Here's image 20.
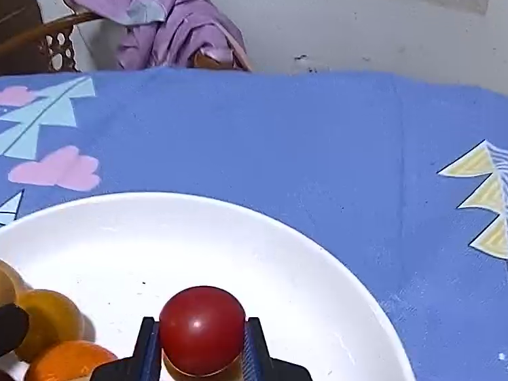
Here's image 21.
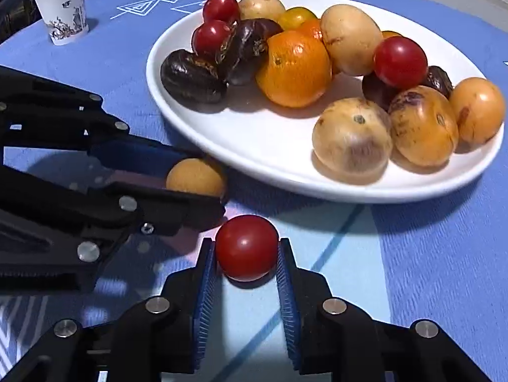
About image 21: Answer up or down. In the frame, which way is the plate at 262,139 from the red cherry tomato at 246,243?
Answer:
up
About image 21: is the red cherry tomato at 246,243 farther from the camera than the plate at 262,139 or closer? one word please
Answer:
closer
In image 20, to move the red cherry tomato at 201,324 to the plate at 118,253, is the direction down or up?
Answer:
up
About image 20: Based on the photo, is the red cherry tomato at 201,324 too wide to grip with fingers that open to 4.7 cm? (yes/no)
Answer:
No.
